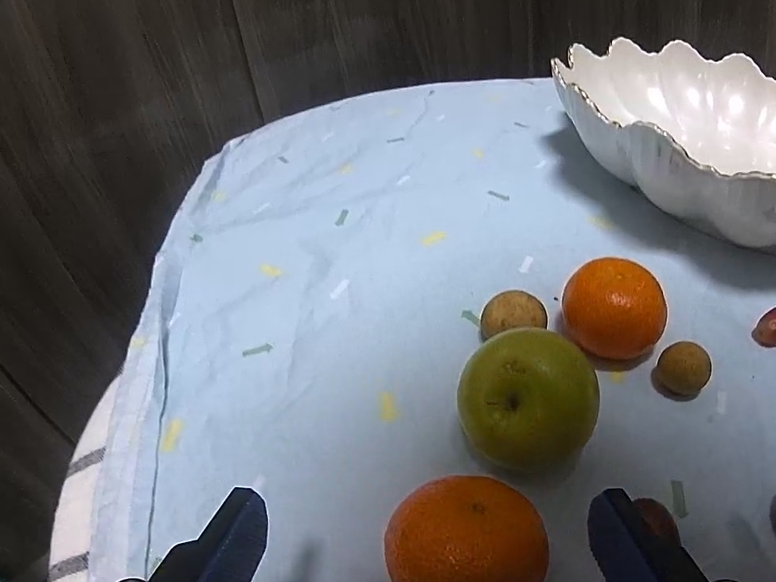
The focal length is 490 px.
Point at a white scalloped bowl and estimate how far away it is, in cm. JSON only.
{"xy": [735, 151], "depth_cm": 31.6}
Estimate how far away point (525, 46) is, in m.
0.628
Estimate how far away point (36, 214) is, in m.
0.348
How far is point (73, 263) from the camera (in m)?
0.404
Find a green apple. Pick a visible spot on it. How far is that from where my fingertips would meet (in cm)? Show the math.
Where the fingertips would meet: pixel (425, 489), depth: about 13.1 cm
Green apple: pixel (527, 388), depth: about 14.6 cm
Ahead = object depth - fingertip depth = 14.6 - 13.1 = 1.5 cm
Right of the fingertips: about 3.1 cm
Down from the fingertips: about -2.7 cm
Total distance = sqrt(ahead^2 + right^2 + down^2) = sqrt(1.5^2 + 3.1^2 + (-2.7)^2) = 4.4 cm
